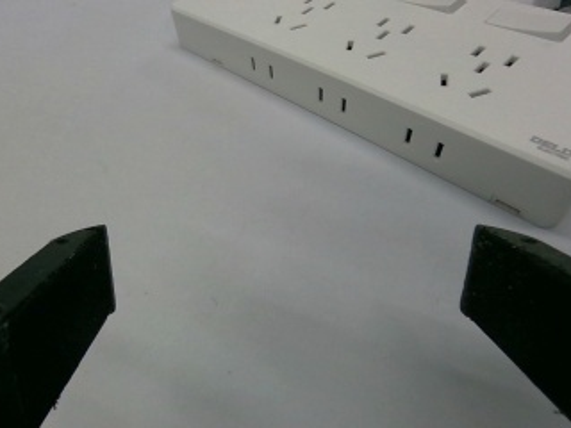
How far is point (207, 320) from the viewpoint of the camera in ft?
0.414

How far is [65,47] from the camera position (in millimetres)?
250

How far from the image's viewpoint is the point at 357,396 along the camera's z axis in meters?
0.110

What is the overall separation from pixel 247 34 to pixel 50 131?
0.115m

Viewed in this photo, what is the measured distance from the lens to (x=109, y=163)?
0.578 feet

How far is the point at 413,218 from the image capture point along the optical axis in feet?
0.474

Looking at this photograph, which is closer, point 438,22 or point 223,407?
point 223,407

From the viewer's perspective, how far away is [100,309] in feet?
0.266

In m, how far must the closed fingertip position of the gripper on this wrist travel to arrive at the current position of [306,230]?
0.033

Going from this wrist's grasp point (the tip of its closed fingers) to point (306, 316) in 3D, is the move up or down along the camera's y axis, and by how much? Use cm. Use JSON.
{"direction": "down", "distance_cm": 2.6}

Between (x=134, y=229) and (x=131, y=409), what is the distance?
0.068 meters

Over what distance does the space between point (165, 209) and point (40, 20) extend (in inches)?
9.42

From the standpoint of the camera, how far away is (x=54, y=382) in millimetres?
64

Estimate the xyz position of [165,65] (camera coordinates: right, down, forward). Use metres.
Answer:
(-0.071, -0.088, 0.223)

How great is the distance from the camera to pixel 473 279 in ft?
0.304

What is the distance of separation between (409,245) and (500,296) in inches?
2.08

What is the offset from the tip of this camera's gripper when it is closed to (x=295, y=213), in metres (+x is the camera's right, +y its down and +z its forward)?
(0.005, -0.007, 0.037)

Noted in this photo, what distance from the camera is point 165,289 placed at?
0.134m

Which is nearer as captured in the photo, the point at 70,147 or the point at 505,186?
the point at 505,186

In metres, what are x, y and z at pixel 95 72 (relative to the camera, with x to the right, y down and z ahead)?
(-0.116, -0.087, 0.226)

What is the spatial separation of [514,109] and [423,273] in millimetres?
65

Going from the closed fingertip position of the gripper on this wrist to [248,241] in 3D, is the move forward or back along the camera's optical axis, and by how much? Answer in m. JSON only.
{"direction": "forward", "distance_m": 0.031}

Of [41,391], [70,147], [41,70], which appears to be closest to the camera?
[41,391]

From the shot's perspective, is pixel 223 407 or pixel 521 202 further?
pixel 521 202

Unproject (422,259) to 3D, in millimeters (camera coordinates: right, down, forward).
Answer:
(45, 15, 134)

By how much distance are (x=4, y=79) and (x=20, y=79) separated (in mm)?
13

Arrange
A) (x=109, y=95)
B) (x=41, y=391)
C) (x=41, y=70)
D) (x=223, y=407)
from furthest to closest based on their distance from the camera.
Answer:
(x=41, y=70) → (x=109, y=95) → (x=223, y=407) → (x=41, y=391)
